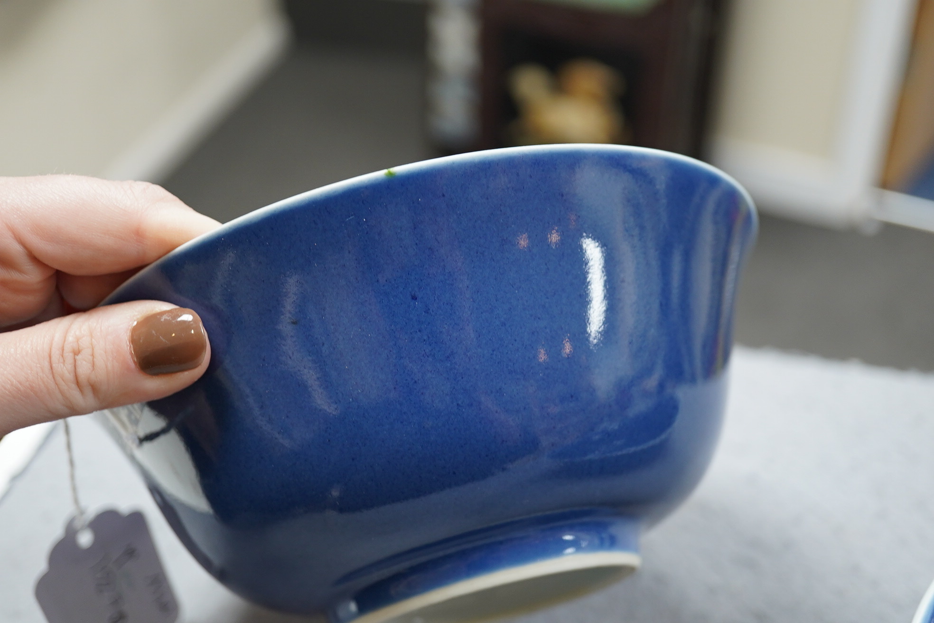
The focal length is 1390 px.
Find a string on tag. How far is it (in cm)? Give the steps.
Position in the image: (74, 481)
Edge pixels: (64, 419), (81, 531)
Size in the image = sqrt((81 - 64)**2 + (531 - 419)**2) = 113 px
Physical size ~ 3.1 cm
Depth = focal length * physical size / size in the image = 1390 * 3.1 / 113 = 38.1 cm
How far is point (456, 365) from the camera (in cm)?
30.0
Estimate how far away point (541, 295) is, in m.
0.302
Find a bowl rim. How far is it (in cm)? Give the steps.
Position in the image: (442, 162)
Edge pixels: (106, 302), (731, 175)
Size in the image = sqrt((731 - 106)**2 + (302 - 175)**2) = 638 px
Physical size ~ 13.1 cm
Depth = focal length * physical size / size in the image = 1390 * 13.1 / 638 = 28.5 cm
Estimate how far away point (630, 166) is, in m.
0.303
